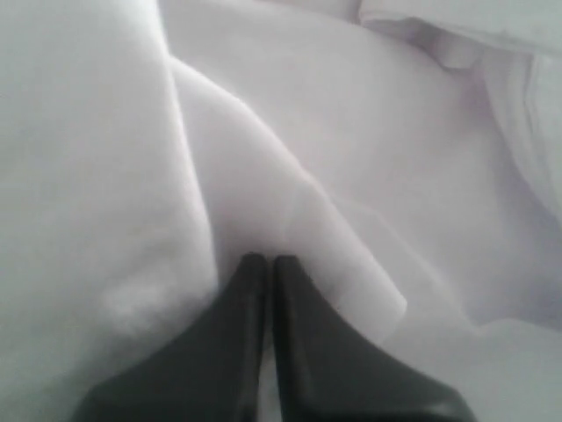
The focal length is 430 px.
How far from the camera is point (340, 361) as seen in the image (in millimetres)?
70

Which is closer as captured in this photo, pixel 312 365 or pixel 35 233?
pixel 312 365

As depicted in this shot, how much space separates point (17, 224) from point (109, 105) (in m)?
0.039

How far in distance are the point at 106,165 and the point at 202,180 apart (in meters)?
0.027

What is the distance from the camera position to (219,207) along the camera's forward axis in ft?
0.425

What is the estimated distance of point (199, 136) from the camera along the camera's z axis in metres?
0.132

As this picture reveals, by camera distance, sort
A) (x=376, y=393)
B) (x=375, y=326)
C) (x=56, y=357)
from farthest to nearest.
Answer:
(x=375, y=326) → (x=56, y=357) → (x=376, y=393)

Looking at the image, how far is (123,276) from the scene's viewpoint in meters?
0.113

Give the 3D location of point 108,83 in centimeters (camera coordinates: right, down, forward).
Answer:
(-4.8, -3.0, 12.2)

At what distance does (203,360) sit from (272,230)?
65 mm

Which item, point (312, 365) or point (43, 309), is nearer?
point (312, 365)

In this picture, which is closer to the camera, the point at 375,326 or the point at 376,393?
the point at 376,393

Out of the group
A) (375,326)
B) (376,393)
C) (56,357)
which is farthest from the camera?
(375,326)

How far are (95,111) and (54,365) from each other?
66 mm

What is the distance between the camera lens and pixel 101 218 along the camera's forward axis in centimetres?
11.5

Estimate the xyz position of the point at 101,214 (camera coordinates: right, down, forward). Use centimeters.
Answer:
(-4.7, 0.6, 11.5)

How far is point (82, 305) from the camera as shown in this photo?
10.8 cm

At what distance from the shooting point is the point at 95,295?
109 millimetres

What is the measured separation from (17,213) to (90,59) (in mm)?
46

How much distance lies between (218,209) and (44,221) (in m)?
0.045

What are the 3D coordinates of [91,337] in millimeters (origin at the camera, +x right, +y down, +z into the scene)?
(-46, 36, 108)

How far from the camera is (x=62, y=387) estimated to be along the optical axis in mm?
105

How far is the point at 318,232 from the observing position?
0.134 metres
